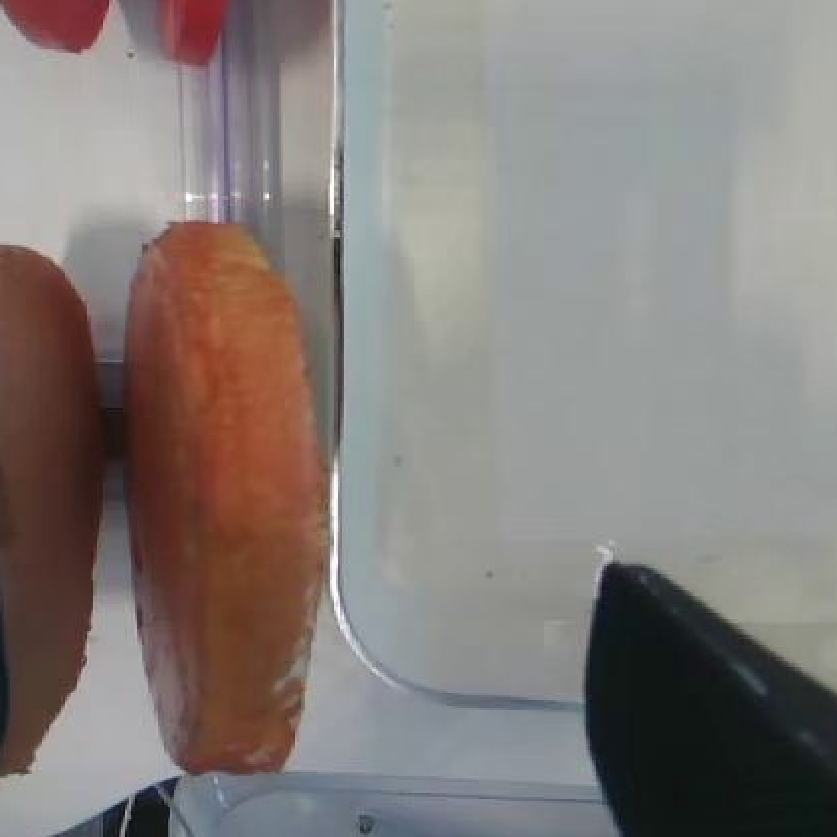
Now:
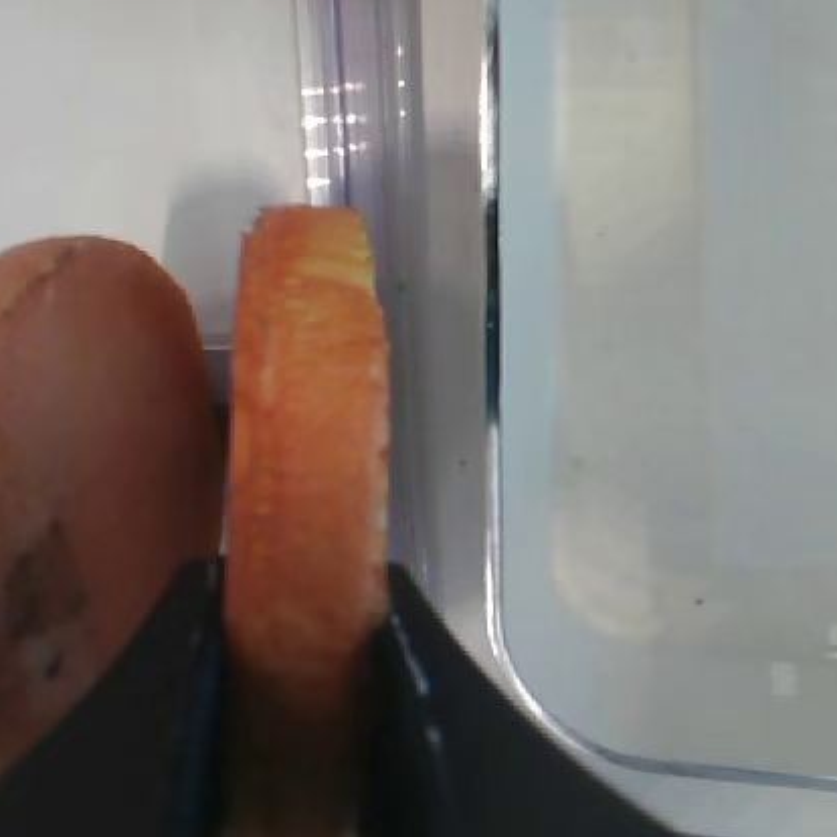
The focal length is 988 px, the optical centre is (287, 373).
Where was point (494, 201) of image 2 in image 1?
[338, 239]
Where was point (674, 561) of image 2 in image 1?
[471, 540]
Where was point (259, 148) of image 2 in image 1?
[148, 196]
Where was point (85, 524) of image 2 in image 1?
[15, 471]
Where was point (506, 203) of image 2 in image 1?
[347, 240]
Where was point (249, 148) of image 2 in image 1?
[140, 196]
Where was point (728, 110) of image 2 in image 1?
[506, 187]
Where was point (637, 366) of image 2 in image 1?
[443, 381]
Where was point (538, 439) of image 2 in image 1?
[368, 441]
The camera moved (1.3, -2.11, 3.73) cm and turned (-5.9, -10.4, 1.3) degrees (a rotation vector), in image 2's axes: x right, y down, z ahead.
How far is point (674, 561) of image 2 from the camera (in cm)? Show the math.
In image 1: (471, 540)
Lens distortion: small
Corrected for the turn = (471, 540) rotated by (5.9, 10.4, -1.3) degrees = (665, 436)
Parallax in y = 436 - 561 = -125 px
Pixels from centre = 436 - 373 = 63 px
Depth = (focal length * move down - pixels from centre * move ahead) / parallax = (988 * (-2.11) - 63 * 3.73) / (-125) = (-2084.68 - 234.99) / (-125) = -2319.67 / (-125) = 18.6 cm
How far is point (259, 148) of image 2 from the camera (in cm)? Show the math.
In image 1: (148, 196)
Lens distortion: small
Corrected for the turn = (148, 196) rotated by (5.9, 10.4, -1.3) degrees = (322, 92)
Parallax in x = 322 - 259 = 63 px
Pixels from centre = 322 - 287 = 35 px
Depth = (focal length * move right - pixels from centre * move ahead) / parallax = (988 * 1.3 - 35 * 3.73) / 63 = (1284.4 - 130.55) / 63 = 1153.85 / 63 = 18.3 cm
